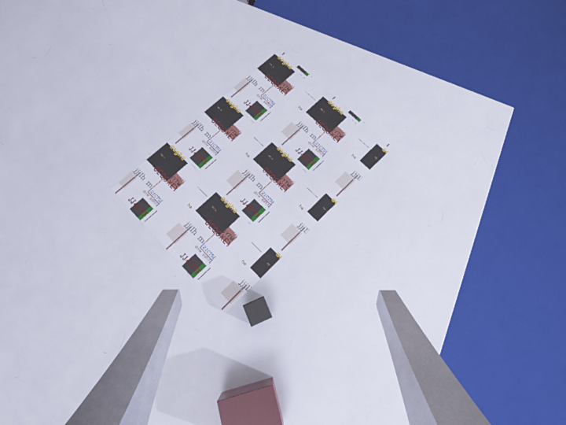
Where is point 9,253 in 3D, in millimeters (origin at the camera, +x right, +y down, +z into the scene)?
(-322, 48, 399)

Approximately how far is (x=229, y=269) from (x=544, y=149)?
1655 mm

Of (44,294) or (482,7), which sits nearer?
(44,294)

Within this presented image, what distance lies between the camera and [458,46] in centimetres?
160.3

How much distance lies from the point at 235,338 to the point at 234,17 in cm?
43.7

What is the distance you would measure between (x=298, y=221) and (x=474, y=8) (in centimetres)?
184.9

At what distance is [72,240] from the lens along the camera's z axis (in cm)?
40.5

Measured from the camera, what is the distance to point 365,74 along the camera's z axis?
18.60 inches

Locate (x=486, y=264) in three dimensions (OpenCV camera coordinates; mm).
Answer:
(811, 208, 1347)

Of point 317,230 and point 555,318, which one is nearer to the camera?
point 317,230

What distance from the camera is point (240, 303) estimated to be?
0.392m

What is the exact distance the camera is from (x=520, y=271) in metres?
1.343

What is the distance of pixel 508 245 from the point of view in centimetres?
136.8

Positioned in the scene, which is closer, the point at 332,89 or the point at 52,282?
the point at 52,282

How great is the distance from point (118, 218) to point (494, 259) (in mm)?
1416

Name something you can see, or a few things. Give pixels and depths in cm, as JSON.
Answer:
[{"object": "block", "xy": [257, 311], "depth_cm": 36.6}]

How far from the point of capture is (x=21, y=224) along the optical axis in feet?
1.338

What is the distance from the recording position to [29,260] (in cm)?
39.8
